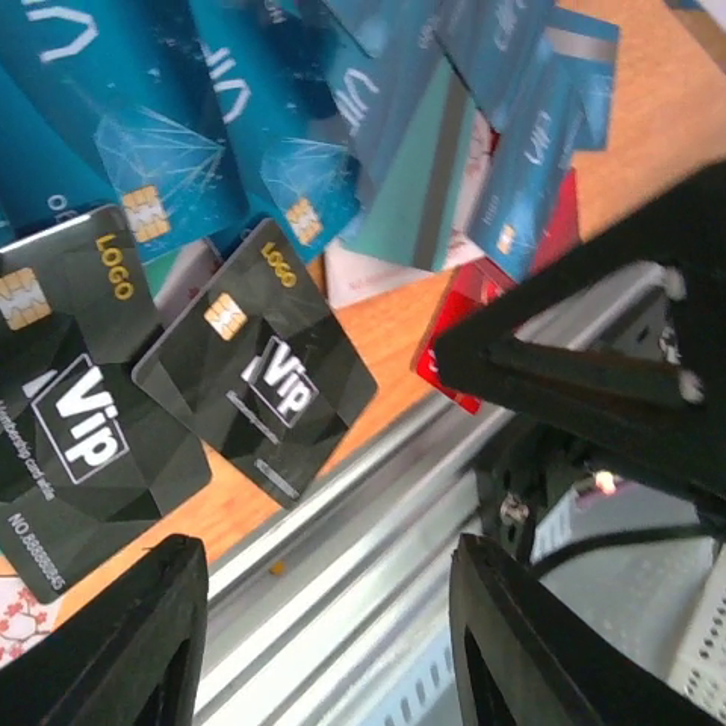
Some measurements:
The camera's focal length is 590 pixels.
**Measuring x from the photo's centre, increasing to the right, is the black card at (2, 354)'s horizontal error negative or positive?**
Negative

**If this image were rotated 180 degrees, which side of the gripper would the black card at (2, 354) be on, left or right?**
Right

